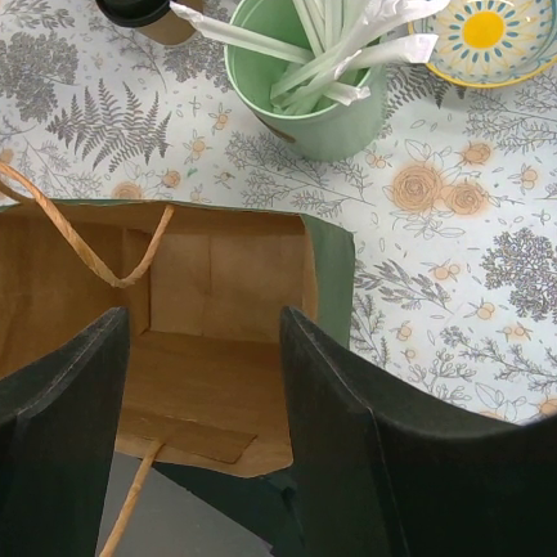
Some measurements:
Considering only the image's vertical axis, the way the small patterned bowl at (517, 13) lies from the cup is up.
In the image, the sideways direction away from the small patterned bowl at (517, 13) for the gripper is left.
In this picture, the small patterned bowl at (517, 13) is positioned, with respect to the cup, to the right.
